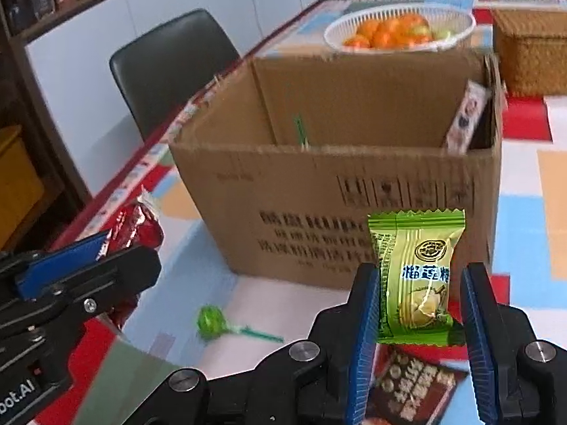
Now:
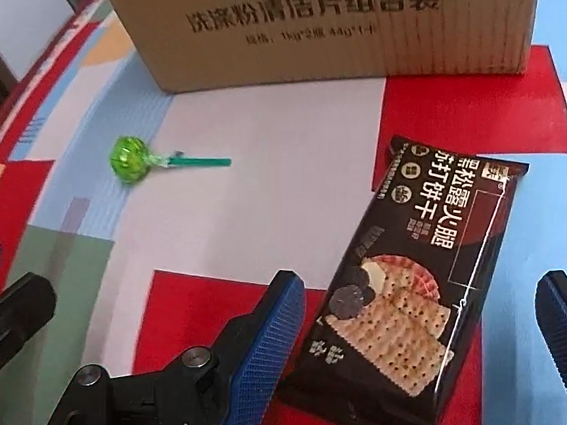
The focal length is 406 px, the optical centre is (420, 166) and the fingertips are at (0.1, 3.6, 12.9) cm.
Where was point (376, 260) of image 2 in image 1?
[369, 419]
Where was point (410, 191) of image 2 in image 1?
[393, 384]
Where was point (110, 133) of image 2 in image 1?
[190, 291]
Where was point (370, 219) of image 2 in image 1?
[368, 397]
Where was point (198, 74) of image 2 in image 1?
[261, 270]
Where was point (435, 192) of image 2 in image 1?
[407, 387]
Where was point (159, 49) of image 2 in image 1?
[232, 249]
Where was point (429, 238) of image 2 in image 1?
[399, 413]
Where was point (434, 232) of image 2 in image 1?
[403, 410]
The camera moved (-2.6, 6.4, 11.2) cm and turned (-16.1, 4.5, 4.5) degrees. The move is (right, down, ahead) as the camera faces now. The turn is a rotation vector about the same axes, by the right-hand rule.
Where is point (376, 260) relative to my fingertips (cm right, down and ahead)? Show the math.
Same point in image 1: (369, 419)
Lens distortion: too large to triangulate
Estimated depth: about 13.9 cm
Right of the camera = (x - centre x) * depth / focal length = (376 - 420) * 13.9 / 406 = -1.5 cm
Down from the camera = (y - centre y) * depth / focal length = (260 - 166) * 13.9 / 406 = 3.2 cm
From the fingertips = (right, down, depth) - fingertips = (-1.5, 3.2, 13.9) - (0.1, 3.6, 12.9) = (-1.6, -0.4, 1.0) cm
Between the fingers? maybe
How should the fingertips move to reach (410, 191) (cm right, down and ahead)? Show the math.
Same point in image 1: (393, 384)
Lens distortion: too large to triangulate
Estimated depth: about 15.5 cm
Right of the camera = (x - centre x) * depth / focal length = (410 - 420) * 15.5 / 406 = -0.4 cm
Down from the camera = (y - centre y) * depth / focal length = (191 - 166) * 15.5 / 406 = 1.0 cm
From the fingertips = (right, down, depth) - fingertips = (-0.4, 1.0, 15.5) - (0.1, 3.6, 12.9) = (-0.5, -2.6, 2.6) cm
Between the fingers? no
